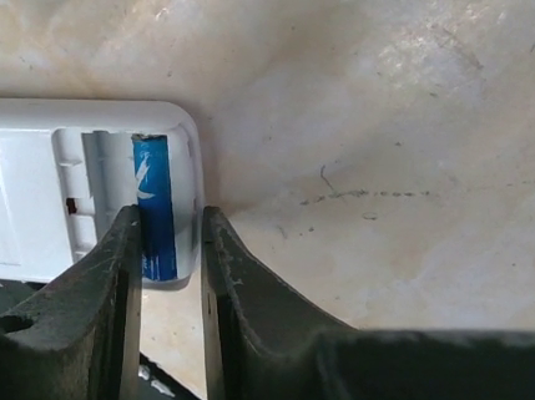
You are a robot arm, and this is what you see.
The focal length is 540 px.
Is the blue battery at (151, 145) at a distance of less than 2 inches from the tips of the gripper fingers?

yes

